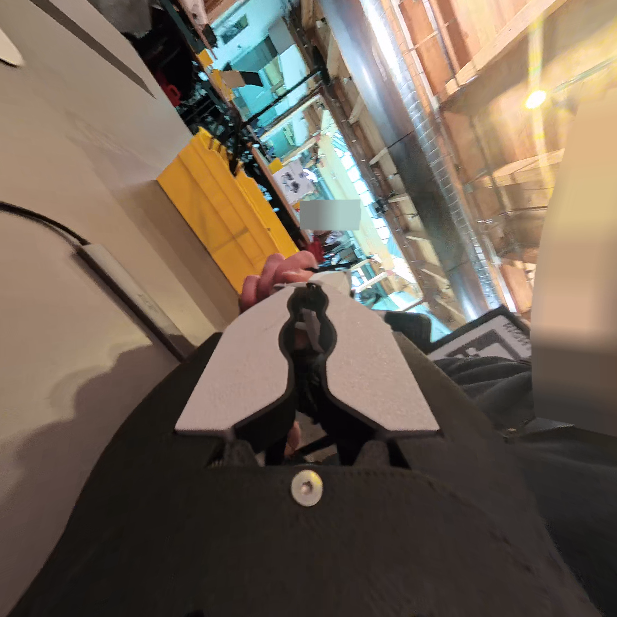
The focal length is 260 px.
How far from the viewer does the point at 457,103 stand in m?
3.392

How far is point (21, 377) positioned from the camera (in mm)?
135

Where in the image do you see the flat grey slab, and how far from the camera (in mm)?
[113,277], 213 mm

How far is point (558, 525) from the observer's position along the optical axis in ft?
0.643

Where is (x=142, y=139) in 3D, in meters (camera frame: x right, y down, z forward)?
(-0.271, -0.276, 0.423)

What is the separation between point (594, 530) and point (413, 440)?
25.3cm

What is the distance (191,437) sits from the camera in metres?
0.062

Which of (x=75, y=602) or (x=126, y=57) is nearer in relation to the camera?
(x=75, y=602)

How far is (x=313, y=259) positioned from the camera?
253 millimetres

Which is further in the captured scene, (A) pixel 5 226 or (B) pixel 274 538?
(A) pixel 5 226

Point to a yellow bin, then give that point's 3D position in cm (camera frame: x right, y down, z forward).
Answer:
[217, 213], at (-13.9, -14.4, 39.4)

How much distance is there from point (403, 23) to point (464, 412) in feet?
15.059

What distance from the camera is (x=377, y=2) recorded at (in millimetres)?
2938

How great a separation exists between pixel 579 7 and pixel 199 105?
3.929 m

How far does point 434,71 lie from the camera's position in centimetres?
343.6

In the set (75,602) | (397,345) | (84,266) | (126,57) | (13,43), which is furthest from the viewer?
(126,57)

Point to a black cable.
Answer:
(40,217)

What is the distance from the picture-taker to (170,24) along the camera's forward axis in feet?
7.632

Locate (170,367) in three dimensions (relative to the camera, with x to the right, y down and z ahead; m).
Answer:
(-0.120, 0.051, 0.226)

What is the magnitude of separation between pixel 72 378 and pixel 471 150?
4791 millimetres

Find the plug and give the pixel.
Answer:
(335, 280)
